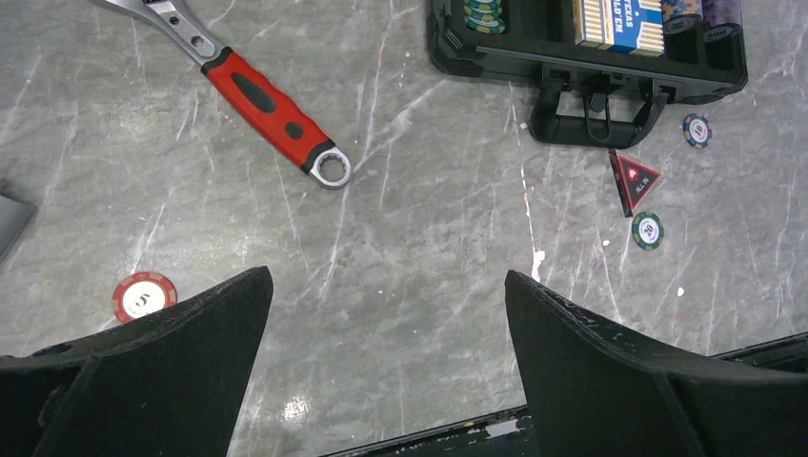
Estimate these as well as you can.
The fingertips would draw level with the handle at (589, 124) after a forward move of 238 millimeters.
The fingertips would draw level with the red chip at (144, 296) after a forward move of 62 millimeters.
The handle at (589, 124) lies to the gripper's right.
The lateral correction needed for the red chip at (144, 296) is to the left.
